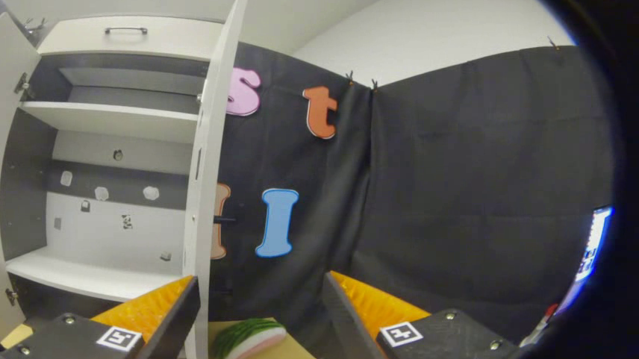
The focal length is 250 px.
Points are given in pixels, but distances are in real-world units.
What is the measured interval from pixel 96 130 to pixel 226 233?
1.979 feet

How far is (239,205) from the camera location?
0.82m

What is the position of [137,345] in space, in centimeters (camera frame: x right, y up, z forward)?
(-5.9, -7.1, 4.7)

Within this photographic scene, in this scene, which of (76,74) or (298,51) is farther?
(298,51)

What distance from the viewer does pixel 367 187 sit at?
111.8cm

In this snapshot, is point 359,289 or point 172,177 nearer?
point 359,289

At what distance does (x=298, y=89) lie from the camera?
3.132 feet

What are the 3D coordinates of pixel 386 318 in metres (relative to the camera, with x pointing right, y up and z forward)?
(0.037, -0.073, 0.094)

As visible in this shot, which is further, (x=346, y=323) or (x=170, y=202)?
(x=170, y=202)

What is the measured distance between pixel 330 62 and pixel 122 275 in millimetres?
1892

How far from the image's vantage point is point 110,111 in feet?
1.10

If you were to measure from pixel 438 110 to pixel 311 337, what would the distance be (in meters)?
1.36

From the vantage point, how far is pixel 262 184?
869 millimetres

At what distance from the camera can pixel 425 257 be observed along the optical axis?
83.9 cm

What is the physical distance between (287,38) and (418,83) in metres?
1.52

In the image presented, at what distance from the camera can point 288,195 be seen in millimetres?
925

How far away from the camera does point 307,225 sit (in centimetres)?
98.2

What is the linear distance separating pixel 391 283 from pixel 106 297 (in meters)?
1.00

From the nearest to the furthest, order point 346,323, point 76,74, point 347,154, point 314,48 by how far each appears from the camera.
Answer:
point 346,323
point 76,74
point 347,154
point 314,48

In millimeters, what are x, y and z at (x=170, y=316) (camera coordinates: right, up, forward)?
(-65, -76, 79)

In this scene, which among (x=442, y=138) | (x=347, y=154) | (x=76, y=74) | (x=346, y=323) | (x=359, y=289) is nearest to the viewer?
(x=346, y=323)

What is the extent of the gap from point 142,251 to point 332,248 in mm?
779

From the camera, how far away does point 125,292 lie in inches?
14.02
